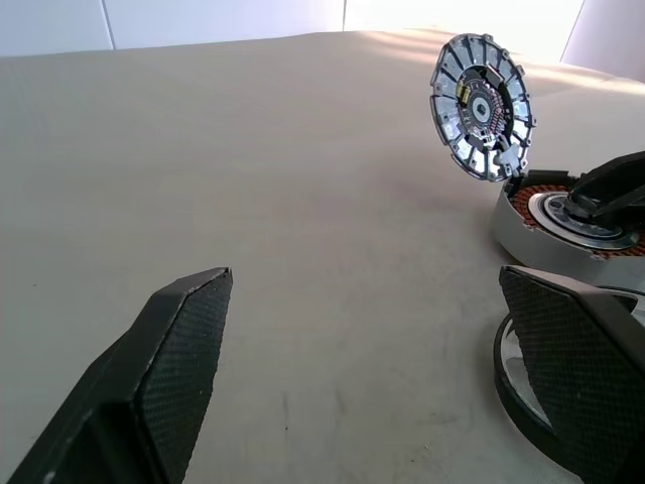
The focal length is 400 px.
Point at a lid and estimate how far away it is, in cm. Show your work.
Position in the image: (480, 100)
Endpoints: (463, 35), (500, 180)
Size in the image = √((500 − 463)² + (180 − 35)²) = 150 px
Physical size ≈ 9.0 cm
Distance = focal length × physical size / size in the image = 400 × 9.0 / 150 = 24.0 cm
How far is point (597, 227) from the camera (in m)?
0.222
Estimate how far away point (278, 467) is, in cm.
13.7
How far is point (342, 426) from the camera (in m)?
0.152
